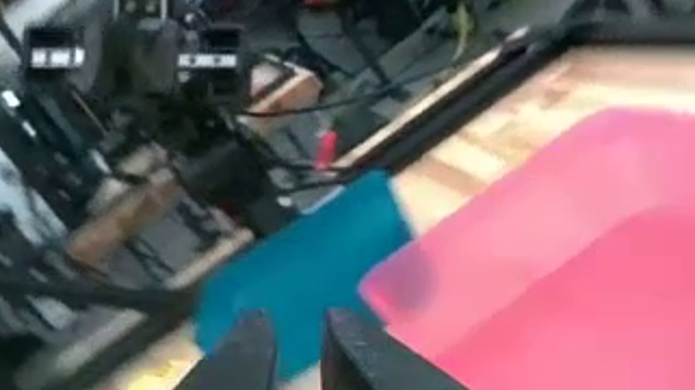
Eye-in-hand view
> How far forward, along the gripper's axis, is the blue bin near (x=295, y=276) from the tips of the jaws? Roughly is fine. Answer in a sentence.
The gripper's remaining advance to be level with the blue bin near (x=295, y=276) is 38 centimetres.
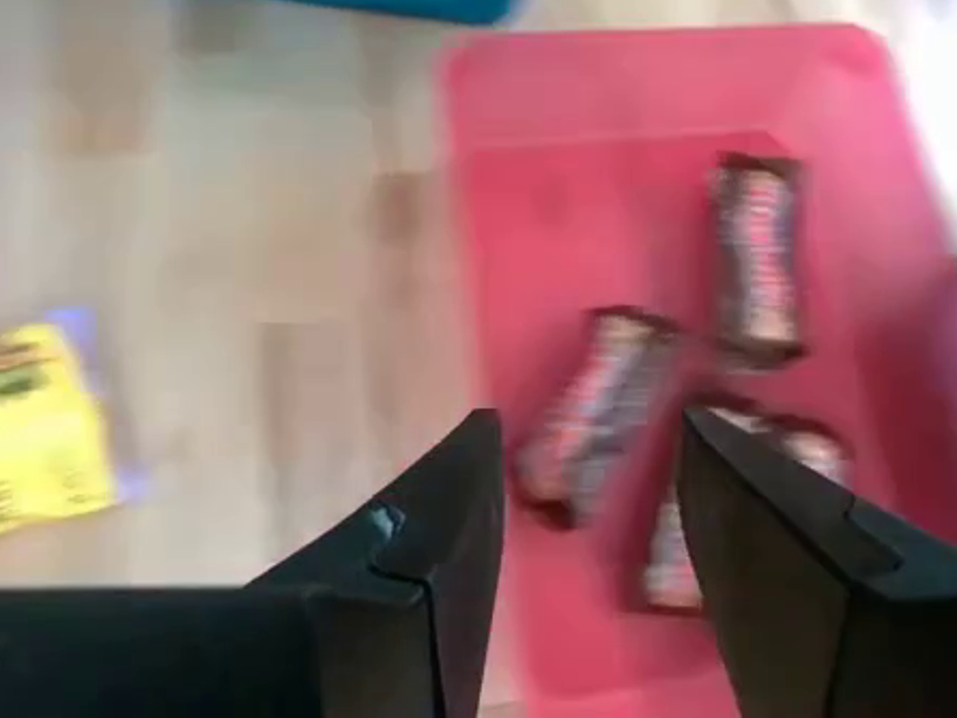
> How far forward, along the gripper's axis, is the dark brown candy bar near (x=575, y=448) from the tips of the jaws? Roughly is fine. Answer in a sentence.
The gripper's remaining advance to be level with the dark brown candy bar near (x=575, y=448) is 13 centimetres.
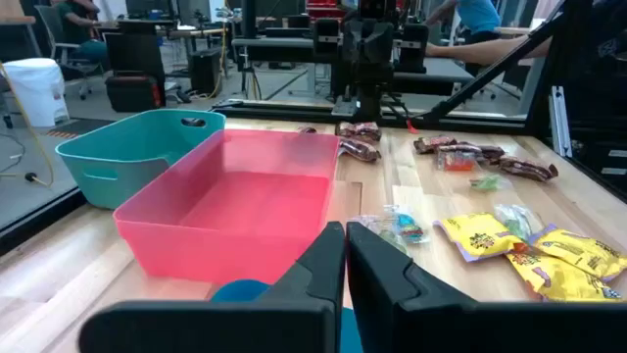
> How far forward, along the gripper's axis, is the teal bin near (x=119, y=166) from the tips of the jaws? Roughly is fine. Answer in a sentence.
The gripper's remaining advance to be level with the teal bin near (x=119, y=166) is 23 centimetres.
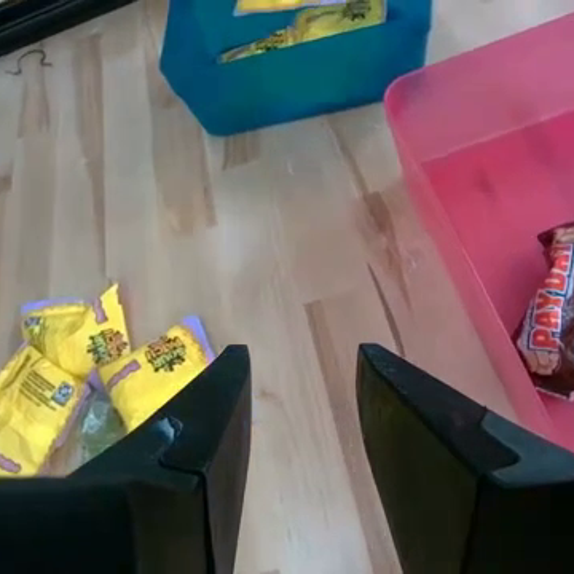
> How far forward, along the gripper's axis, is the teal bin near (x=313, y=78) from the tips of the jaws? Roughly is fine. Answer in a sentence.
The gripper's remaining advance to be level with the teal bin near (x=313, y=78) is 29 centimetres.
